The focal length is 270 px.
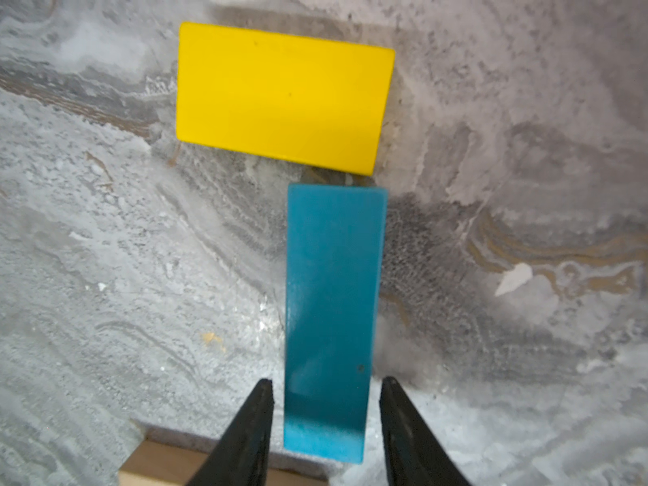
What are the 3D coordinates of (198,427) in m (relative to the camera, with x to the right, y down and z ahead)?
(-0.056, 0.077, 0.123)

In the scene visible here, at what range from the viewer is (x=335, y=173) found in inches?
3.56

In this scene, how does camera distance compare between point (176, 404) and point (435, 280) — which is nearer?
point (435, 280)

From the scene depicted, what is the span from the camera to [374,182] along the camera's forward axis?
3.50 inches

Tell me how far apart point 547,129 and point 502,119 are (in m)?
0.01

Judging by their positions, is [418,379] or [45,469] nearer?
[418,379]

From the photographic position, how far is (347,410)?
0.285 ft

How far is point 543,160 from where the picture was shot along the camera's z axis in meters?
0.08

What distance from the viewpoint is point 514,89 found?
0.08m

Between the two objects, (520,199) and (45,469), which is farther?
(45,469)

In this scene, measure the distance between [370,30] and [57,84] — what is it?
0.371 feet

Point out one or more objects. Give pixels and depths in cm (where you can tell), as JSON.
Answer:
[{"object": "yellow block", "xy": [284, 97], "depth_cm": 7.4}, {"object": "teal block", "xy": [331, 302]}]

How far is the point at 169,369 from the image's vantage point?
0.12 metres

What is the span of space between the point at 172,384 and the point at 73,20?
5.26 inches

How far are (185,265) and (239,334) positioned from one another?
1.30 inches

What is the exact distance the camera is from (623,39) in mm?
71

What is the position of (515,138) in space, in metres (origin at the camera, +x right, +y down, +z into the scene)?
(0.057, -0.029, 0.080)

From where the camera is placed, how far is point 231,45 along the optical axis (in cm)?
7.4
